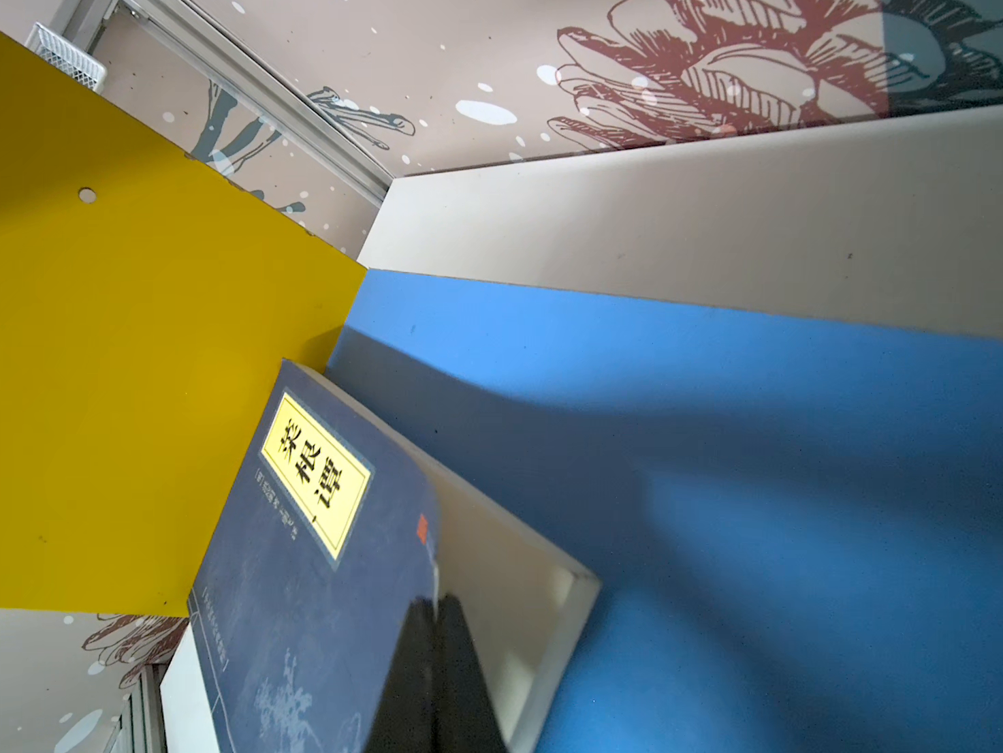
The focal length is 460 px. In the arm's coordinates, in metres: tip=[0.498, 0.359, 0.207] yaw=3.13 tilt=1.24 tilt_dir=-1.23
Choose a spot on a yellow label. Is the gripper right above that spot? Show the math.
Yellow label: pixel (321, 472)
Going straight down, the gripper lands at: (512, 631)
Gap right in the image ~ -0.072 m
Gap up in the image ~ 0.055 m
Image right, in the arm's axes = (cos(yaw), sin(yaw)) = (cos(3.13), sin(3.13)) = (-1.000, 0.012)
Image up, in the arm's axes = (-sin(yaw), cos(yaw)) = (-0.012, -1.000)
Move = gap right * image right + gap up * image up = -0.072 * (-1.000, 0.012) + 0.055 * (-0.012, -1.000) = (0.071, -0.056) m
Target = tip + move = (0.498, 0.359) + (0.071, -0.056) = (0.569, 0.303) m
Length of the move = sqrt(0.071**2 + (-0.056)**2) = 0.090 m
Lined up (within 0.02 m)? 0.090 >= 0.02, so no
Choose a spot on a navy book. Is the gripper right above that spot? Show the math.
Navy book: pixel (316, 569)
Going straight down, the gripper lands at: (512, 631)
Gap right in the image ~ -0.068 m
Gap up in the image ~ 0.022 m
Image right, in the arm's axes = (cos(yaw), sin(yaw)) = (cos(3.13), sin(3.13)) = (-1.000, 0.012)
Image up, in the arm's axes = (-sin(yaw), cos(yaw)) = (-0.012, -1.000)
Move = gap right * image right + gap up * image up = -0.068 * (-1.000, 0.012) + 0.022 * (-0.012, -1.000) = (0.068, -0.023) m
Target = tip + move = (0.498, 0.359) + (0.068, -0.023) = (0.566, 0.336) m
Length of the move = sqrt(0.068**2 + (-0.023)**2) = 0.072 m
Lined up (within 0.02 m)? 0.072 >= 0.02, so no
